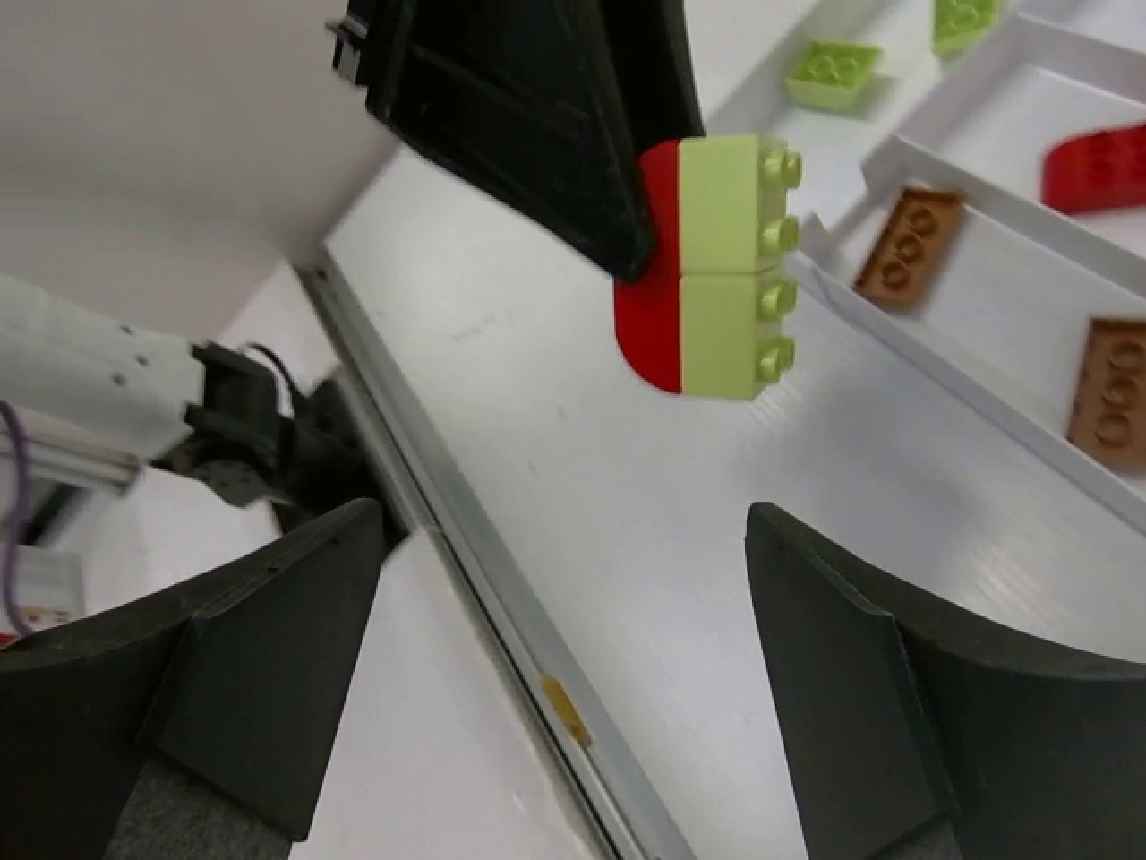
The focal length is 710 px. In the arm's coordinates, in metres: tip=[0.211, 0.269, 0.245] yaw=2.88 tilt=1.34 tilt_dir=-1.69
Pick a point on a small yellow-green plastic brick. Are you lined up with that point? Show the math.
Small yellow-green plastic brick: at (738, 228)
Going straight down, the gripper lands at: (832, 642)
Error right in the picture ≈ 0.041 m (measured parallel to the ground, though from here the point appears left of the landing spot)
Error up in the picture ≈ 0.067 m
Picture right, in the arm's axes = (cos(yaw), sin(yaw)) = (cos(2.88), sin(2.88)) = (-0.966, 0.259)
Picture up, in the arm's axes = (-sin(yaw), cos(yaw)) = (-0.259, -0.966)
Move = error right × picture right + error up × picture up = 0.041 × (-0.966, 0.259) + 0.067 × (-0.259, -0.966) = (-0.057, -0.054) m
Target = tip + move = (0.211, 0.269) + (-0.057, -0.054) = (0.154, 0.215) m
Distance to move = √((-0.057)² + (-0.054)²) = 0.079 m
Lined up (within 0.02 m)? 0.079 ≥ 0.02, so no
